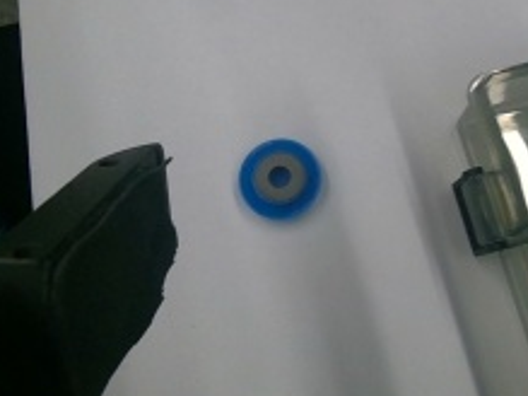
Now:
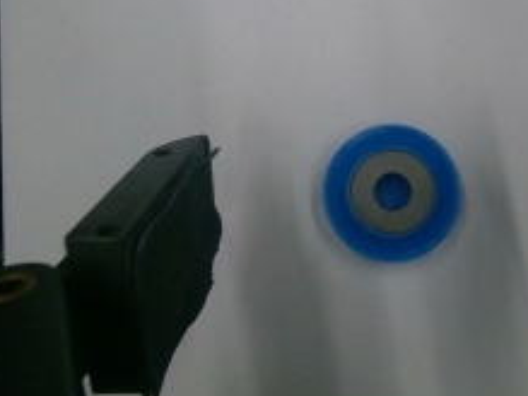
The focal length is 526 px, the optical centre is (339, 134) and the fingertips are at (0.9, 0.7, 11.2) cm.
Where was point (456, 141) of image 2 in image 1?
[319, 146]
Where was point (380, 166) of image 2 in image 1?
[271, 163]
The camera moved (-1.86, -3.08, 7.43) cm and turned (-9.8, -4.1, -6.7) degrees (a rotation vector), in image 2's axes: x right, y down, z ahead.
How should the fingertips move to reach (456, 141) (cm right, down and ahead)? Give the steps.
Same point in image 1: (319, 146)
Lens distortion: small
Without the rotation = (319, 146) rotated by (9.8, 4.1, 6.7) degrees = (361, 55)
Shift in x = 361 - 456 = -95 px
Pixels from centre = 361 - 339 = 22 px
Depth = (focal length * move right - pixels from centre * move ahead) / shift = (526 * (-1.86) - 22 * 7.43) / (-95) = (-978.36 - 163.46) / (-95) = -1141.82 / (-95) = 12.0 cm
Right of the camera = (x - centre x) * depth / focal length = (456 - 339) * 12.0 / 526 = 2.7 cm
Down from the camera = (y - centre y) * depth / focal length = (141 - 134) * 12.0 / 526 = 0.2 cm
Offset = (right, down, depth) - fingertips = (2.7, 0.2, 12.0) - (0.9, 0.7, 11.2) = (1.8, -0.5, 0.8) cm
Between the fingers? maybe
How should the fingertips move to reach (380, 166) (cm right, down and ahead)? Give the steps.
Same point in image 1: (271, 163)
Lens distortion: small
Without the rotation = (271, 163) rotated by (9.8, 4.1, 6.7) degrees = (311, 67)
Shift in y = 67 - 166 = -99 px
Pixels from centre = 67 - 134 = -67 px
Depth = (focal length * move down - pixels from centre * move ahead) / shift = (526 * (-3.08) - (-67) * 7.43) / (-99) = (-1620.08 - (-497.81)) / (-99) = -1122.27 / (-99) = 11.3 cm
Right of the camera = (x - centre x) * depth / focal length = (380 - 339) * 11.3 / 526 = 0.9 cm
Down from the camera = (y - centre y) * depth / focal length = (166 - 134) * 11.3 / 526 = 0.7 cm
Offset = (right, down, depth) - fingertips = (0.9, 0.7, 11.3) - (0.9, 0.7, 11.2) = (0.0, 0.0, 0.1) cm
Between the fingers? yes
